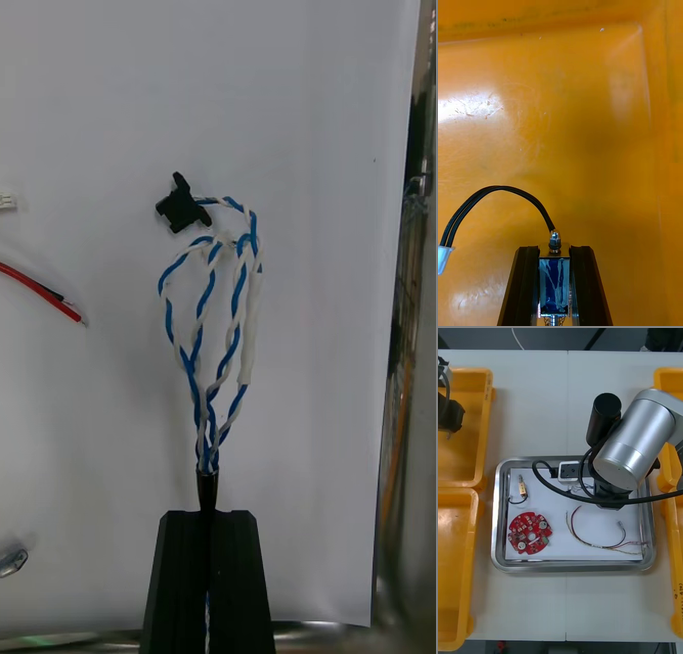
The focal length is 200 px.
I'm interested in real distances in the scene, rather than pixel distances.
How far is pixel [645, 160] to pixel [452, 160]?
11.5 cm
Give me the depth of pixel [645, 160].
12.5 cm
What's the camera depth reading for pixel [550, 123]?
11.5 cm
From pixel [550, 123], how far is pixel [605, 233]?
7.8 cm
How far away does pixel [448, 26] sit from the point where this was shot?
9.2 cm
